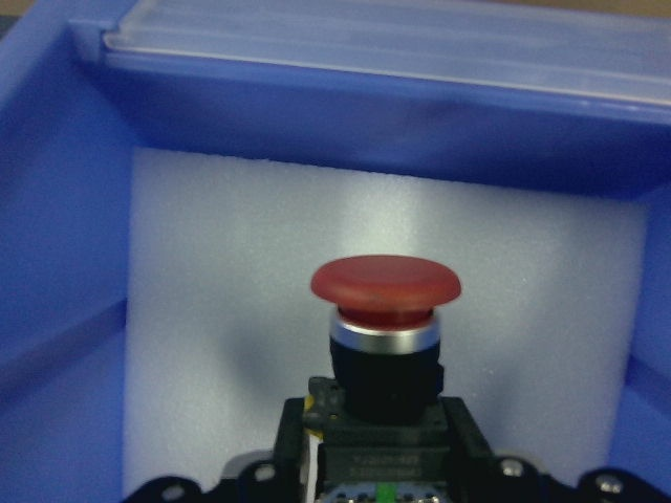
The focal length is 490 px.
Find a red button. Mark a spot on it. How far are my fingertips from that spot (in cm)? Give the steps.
Where the fingertips would meet: pixel (373, 426), depth ≈ 16.0 cm
Red button: pixel (379, 290), depth ≈ 12.6 cm
Ahead = object depth - fingertip depth = 12.6 - 16.0 = -3.4 cm
Right of the fingertips ≈ -0.1 cm
Down from the fingertips ≈ -4.7 cm
Straight-line distance = sqrt(ahead^2 + right^2 + down^2) = sqrt((-3.4)^2 + (-0.1)^2 + (-4.7)^2) = 5.8 cm
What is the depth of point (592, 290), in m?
0.166
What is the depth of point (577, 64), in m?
0.127
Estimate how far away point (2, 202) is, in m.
0.106
